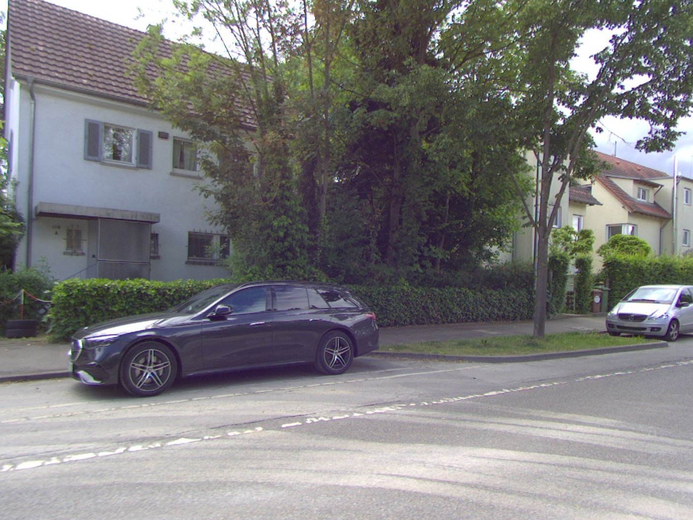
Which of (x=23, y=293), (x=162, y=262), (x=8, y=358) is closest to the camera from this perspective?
(x=8, y=358)

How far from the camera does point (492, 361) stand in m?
8.95

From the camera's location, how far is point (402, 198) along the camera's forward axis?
1806 centimetres

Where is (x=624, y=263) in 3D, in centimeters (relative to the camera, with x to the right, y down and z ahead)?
(1208, 15, 2151)

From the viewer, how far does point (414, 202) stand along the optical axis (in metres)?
15.3

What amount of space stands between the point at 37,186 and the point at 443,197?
1252 cm

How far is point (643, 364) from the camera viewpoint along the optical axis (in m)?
9.10

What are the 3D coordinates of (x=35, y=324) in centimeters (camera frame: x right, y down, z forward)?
(-769, 153, 1157)

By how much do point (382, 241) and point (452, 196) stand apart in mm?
3195

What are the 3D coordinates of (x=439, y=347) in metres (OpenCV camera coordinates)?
(1.90, 1.72, 9.91)

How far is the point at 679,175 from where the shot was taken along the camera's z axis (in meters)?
34.4

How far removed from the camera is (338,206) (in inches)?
543

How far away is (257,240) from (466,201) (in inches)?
339

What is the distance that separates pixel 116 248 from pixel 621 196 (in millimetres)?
30549

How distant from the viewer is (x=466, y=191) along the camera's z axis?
17640mm

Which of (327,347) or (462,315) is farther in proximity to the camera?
(462,315)

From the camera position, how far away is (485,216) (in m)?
16.0

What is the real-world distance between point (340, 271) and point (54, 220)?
8524mm

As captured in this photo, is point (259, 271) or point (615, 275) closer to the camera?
point (259, 271)

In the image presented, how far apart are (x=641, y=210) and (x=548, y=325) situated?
22551 mm

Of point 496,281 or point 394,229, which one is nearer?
point 394,229

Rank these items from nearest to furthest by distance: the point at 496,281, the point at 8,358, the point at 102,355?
1. the point at 102,355
2. the point at 8,358
3. the point at 496,281

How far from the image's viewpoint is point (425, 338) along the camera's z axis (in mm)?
11414
